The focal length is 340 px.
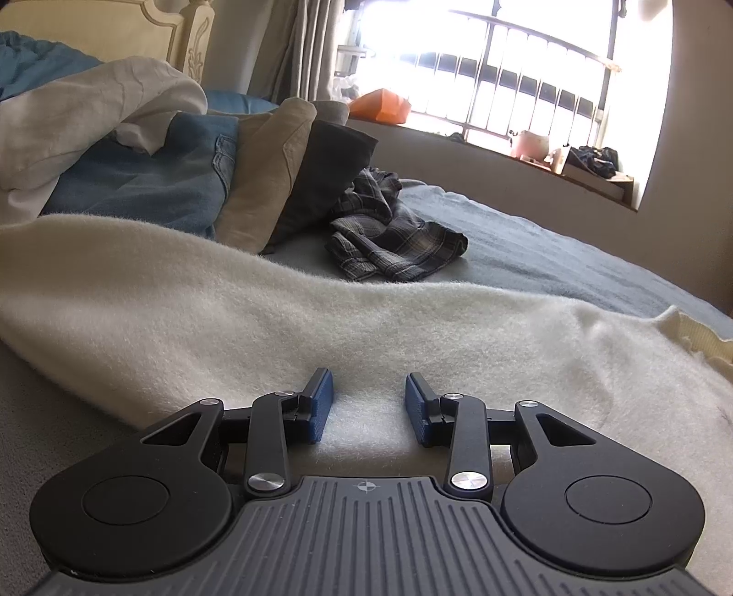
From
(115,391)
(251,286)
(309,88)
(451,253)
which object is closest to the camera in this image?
(115,391)

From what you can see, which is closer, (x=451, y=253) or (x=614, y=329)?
(x=614, y=329)

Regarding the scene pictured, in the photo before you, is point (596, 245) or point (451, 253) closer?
point (451, 253)

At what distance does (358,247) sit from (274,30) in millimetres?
1319

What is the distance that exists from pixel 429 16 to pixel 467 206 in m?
1.883

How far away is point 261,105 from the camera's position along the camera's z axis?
0.692 meters

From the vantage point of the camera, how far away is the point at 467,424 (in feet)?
0.287

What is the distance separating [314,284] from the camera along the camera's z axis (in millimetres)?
213

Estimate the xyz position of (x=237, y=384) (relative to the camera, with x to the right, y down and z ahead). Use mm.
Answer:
(-51, 32, 126)

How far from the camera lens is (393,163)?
54.56 inches

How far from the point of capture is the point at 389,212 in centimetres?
36.4

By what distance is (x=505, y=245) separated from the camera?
0.442 metres

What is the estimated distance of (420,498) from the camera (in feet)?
0.201

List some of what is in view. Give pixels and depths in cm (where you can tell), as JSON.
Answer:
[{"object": "white cloth", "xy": [82, 119]}, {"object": "crumpled dark plaid garment", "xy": [393, 239], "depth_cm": 33.2}, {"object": "grey-blue bed", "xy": [549, 247]}, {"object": "fuzzy cream garment", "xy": [320, 312], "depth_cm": 19.3}, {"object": "cream headboard", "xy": [137, 27]}, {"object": "barred window", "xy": [526, 68]}]

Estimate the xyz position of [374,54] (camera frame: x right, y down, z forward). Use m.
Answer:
(0.035, -1.568, 1.756)

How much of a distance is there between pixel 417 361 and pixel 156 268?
0.148 metres

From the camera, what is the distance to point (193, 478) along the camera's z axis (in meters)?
0.061

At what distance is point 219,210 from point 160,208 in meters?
0.055
